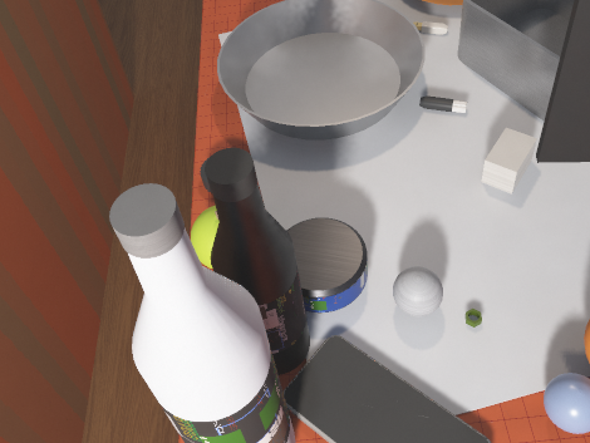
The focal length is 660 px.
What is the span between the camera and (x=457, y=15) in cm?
83.2

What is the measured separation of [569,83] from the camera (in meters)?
0.440

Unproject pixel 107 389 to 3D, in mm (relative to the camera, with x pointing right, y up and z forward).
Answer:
(-364, -324, 1310)

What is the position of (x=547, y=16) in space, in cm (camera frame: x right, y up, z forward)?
(31.8, 25.8, 80.7)

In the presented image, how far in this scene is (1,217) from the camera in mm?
1012

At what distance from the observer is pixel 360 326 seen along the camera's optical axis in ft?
1.911

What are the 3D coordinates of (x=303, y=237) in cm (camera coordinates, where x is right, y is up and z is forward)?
(0.7, -1.4, 60.2)

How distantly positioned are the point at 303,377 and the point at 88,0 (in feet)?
4.119

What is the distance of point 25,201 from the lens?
1098 millimetres

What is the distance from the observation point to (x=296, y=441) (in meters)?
0.531

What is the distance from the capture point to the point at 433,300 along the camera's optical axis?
1.820ft

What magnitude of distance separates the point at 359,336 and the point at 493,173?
21.4cm

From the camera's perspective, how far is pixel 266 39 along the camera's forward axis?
81.7cm

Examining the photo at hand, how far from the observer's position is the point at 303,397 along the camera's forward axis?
542 millimetres
